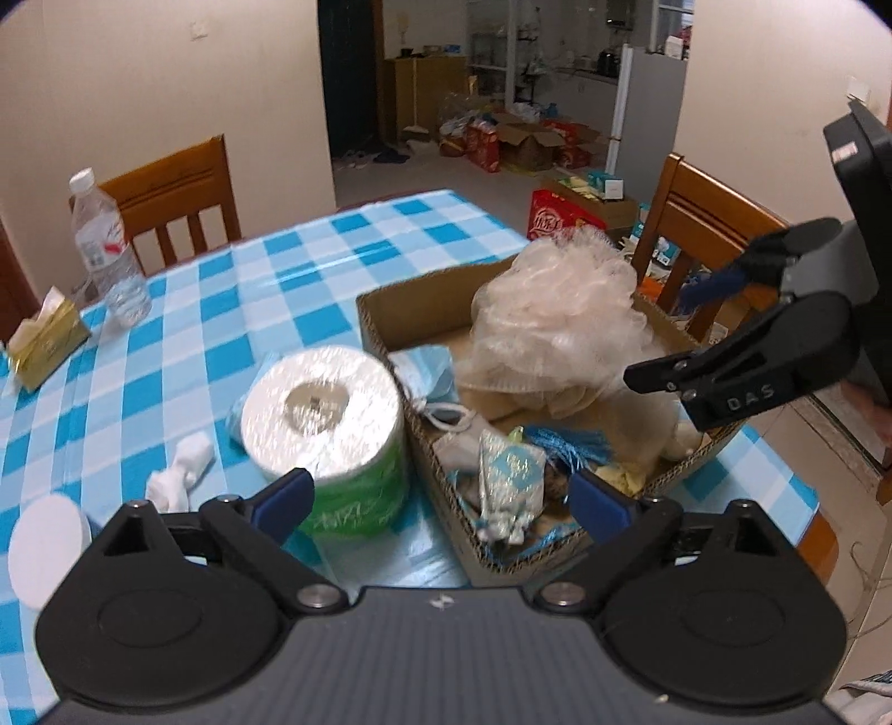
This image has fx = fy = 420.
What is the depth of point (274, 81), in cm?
149.4
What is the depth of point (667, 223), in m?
0.65
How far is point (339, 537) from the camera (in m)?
0.27
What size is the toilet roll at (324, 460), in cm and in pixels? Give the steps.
Physical size: about 12.2 cm
Edges: (314, 348), (331, 531)
Size in pixels = sqrt((331 - 314)^2 + (531 - 348)^2) = 184 px
